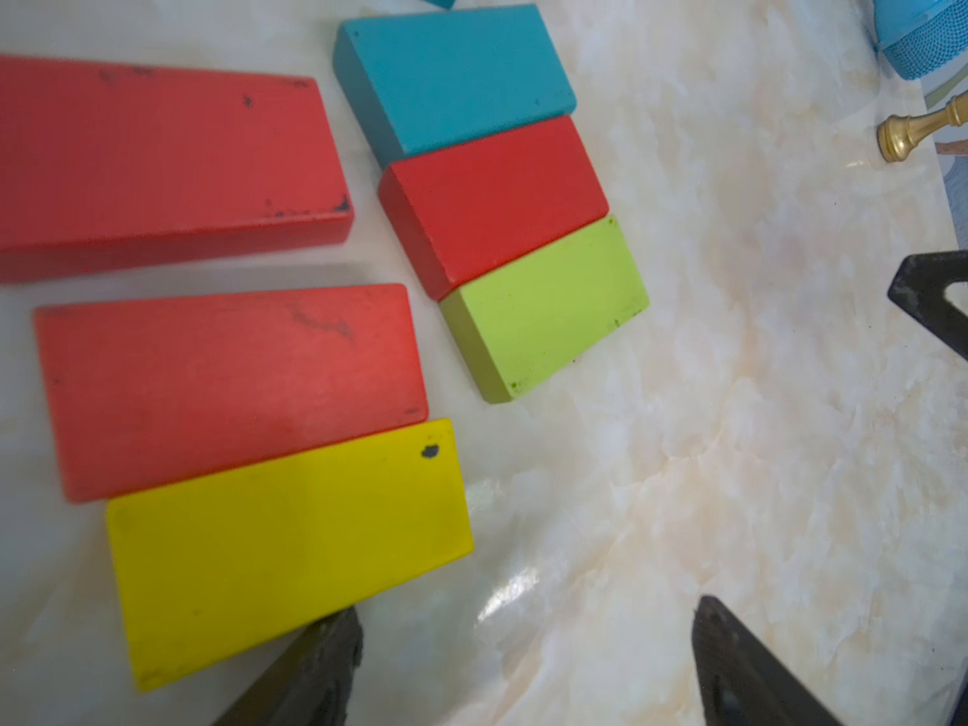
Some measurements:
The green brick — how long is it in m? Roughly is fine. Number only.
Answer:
0.05
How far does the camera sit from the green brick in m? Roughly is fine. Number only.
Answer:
0.11
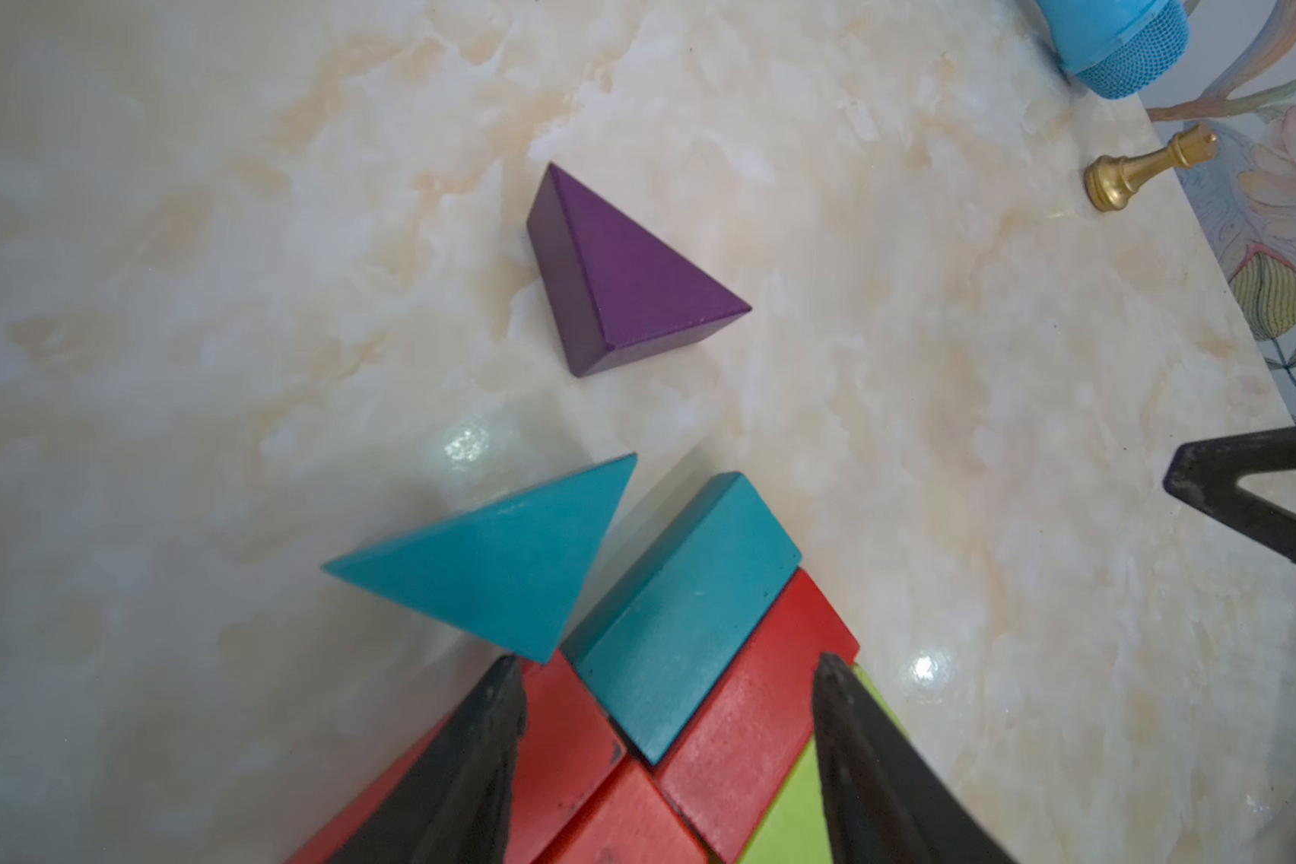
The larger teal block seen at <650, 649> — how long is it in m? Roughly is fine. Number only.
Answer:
0.06
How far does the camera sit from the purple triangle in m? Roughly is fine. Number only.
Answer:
0.11
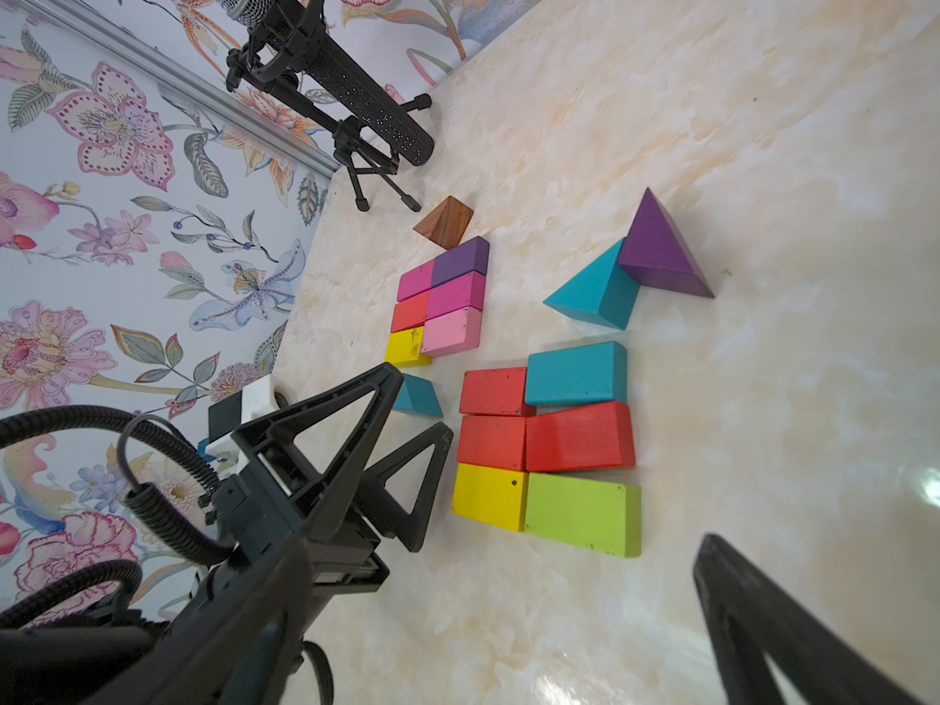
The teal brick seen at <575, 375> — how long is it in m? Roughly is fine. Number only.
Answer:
0.06
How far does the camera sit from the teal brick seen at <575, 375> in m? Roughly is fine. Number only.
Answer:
0.22
